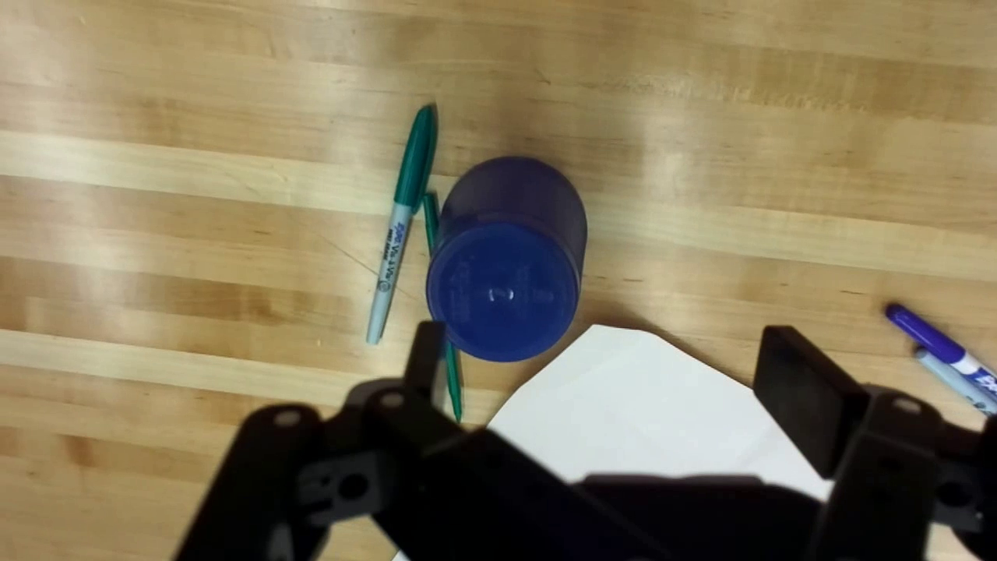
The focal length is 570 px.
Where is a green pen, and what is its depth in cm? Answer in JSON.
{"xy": [420, 149], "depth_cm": 29.6}
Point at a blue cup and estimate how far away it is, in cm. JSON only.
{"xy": [503, 281], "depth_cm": 22.3}
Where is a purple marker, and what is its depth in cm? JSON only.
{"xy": [943, 347], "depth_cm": 31.0}
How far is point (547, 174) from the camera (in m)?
0.286
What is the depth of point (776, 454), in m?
0.353
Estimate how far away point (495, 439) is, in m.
0.095
